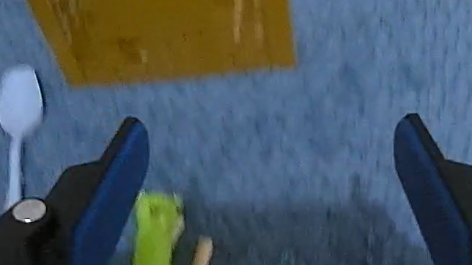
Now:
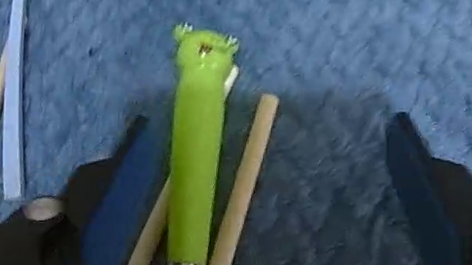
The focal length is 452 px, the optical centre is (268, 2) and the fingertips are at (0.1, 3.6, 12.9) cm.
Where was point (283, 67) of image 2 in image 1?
[218, 217]
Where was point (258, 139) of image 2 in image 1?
out of view
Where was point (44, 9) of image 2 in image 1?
[36, 168]
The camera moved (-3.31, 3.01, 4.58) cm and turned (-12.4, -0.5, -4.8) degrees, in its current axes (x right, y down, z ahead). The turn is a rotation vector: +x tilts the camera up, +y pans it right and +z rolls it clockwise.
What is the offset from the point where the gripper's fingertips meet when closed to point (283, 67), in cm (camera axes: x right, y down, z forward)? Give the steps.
In image 1: (218, 217)
Lens distortion: too large to triangulate
Depth by eye ≈ 16.1 cm
Right of the camera = (x − centre x) × depth ÷ focal length = (283 − 268) × 16.1 ÷ 452 = 0.5 cm
Down from the camera = (y − centre y) × depth ÷ focal length = (67 − 2) × 16.1 ÷ 452 = 2.3 cm
Offset = (right, down, depth) − fingertips = (0.5, 2.3, 16.1) − (0.1, 3.6, 12.9) = (0.4, -1.3, 3.2) cm
Is that point where the fingertips would close? no
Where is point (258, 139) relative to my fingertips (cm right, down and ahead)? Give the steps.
In image 1: out of view, so can't triangulate
Depth by eye ≈ 13.9 cm
Right of the camera ≈ -0.3 cm
Down from the camera ≈ 4.4 cm
Offset = (right, down, depth) − fingertips = (-0.3, 4.4, 13.9) − (0.1, 3.6, 12.9) = (-0.4, 0.8, 1.0) cm
Is that point where the fingertips would close? maybe
